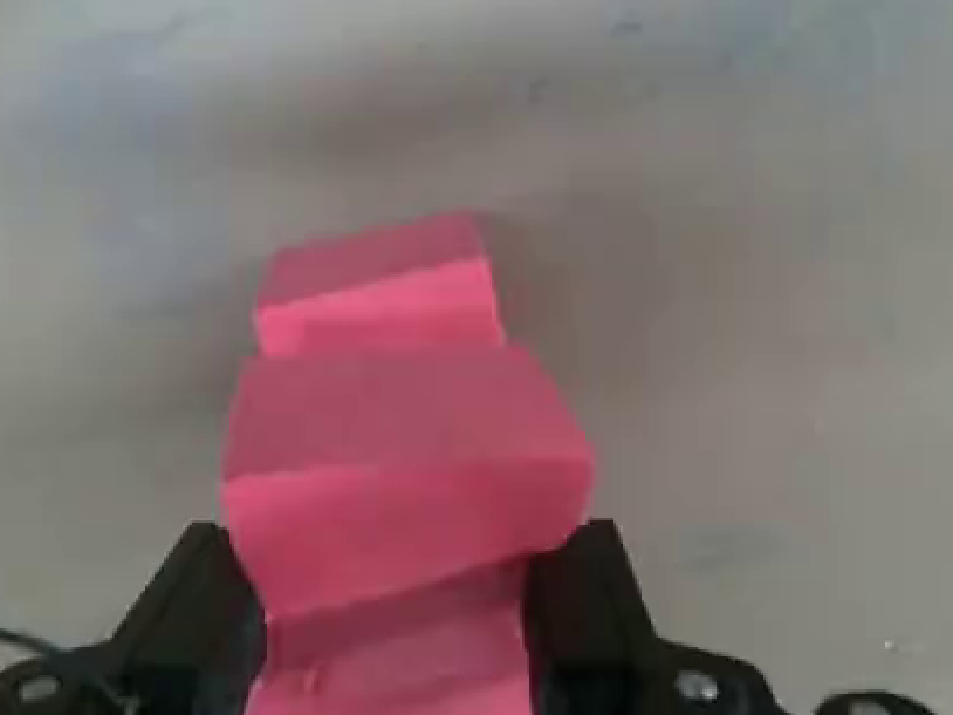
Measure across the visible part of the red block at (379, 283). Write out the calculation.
True size ≈ 6.3 cm
Opposite edges: (261, 290), (490, 277)
Size in the image = √((490 - 261)² + (290 - 277)²) = 229 px
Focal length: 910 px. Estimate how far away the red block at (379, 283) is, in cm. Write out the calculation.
Depth = focal length · true size / size in the image = 910 · 6.3 / 229 = 25.0 cm
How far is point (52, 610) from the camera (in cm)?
30.9
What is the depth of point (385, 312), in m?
0.230
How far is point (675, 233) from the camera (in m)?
0.298
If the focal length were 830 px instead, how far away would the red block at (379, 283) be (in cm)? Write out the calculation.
Depth = focal length · true size / size in the image = 830 · 6.3 / 229 = 22.8 cm
